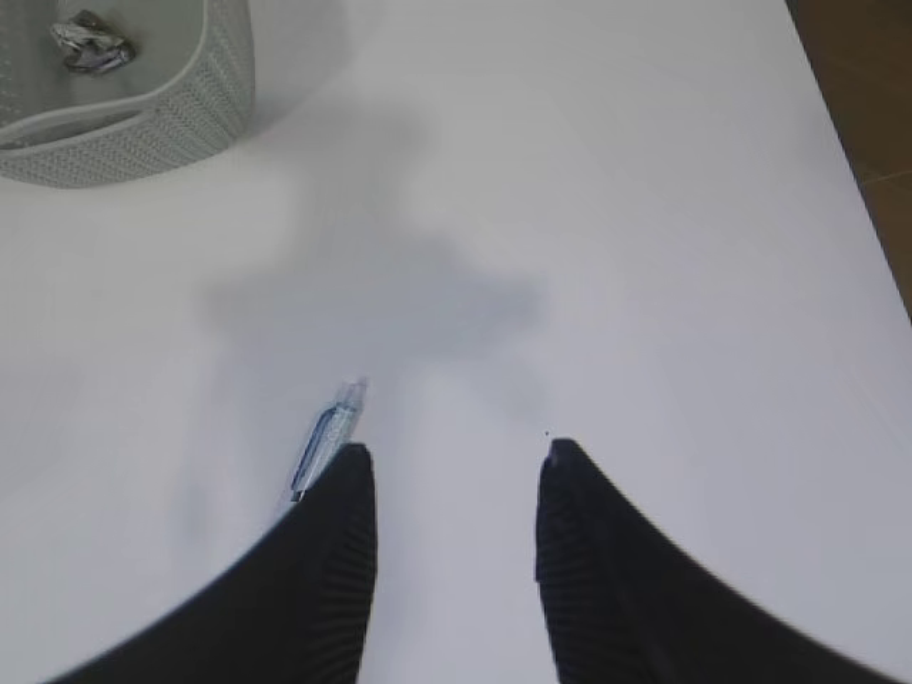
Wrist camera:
[request] Sorting detections by x descending, would the basket located at (150, 117) come after or before an object sitting exactly at the image centre? Format: JSON
[reply] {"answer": "after"}
[request] In an unaltered print of this photo, which half, left or right, should you tell a friend to check for the part of the basket located at (150, 117)? Format: JSON
[reply] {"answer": "left"}
